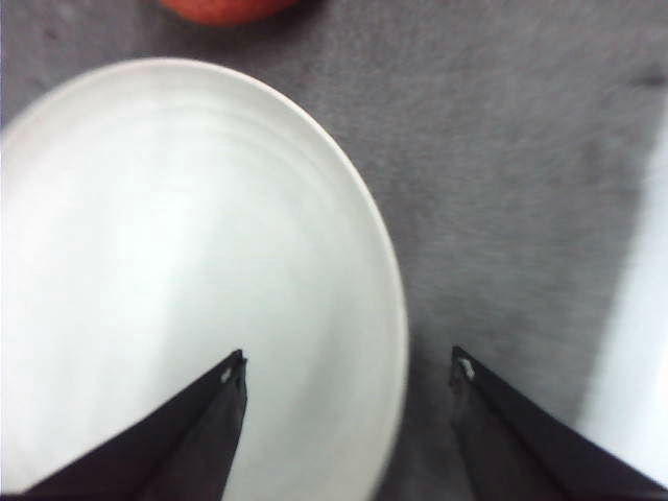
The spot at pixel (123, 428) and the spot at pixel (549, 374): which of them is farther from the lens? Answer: spot at pixel (123, 428)
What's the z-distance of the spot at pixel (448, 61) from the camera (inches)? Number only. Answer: 6.6
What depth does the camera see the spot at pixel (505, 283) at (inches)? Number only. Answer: 6.3
